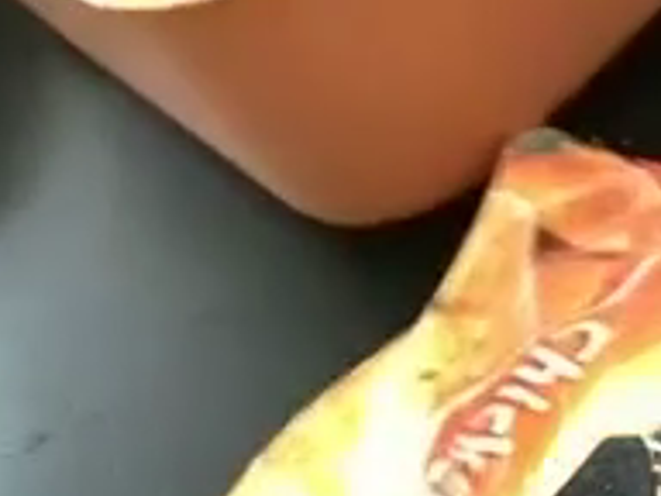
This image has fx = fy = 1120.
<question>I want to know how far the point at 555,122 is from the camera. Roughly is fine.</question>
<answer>24 cm from the camera.</answer>
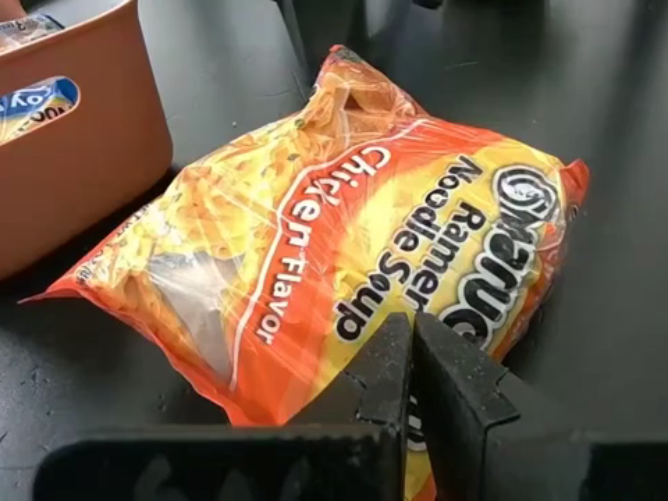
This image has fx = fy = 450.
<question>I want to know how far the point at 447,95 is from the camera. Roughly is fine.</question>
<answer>25 cm from the camera.</answer>
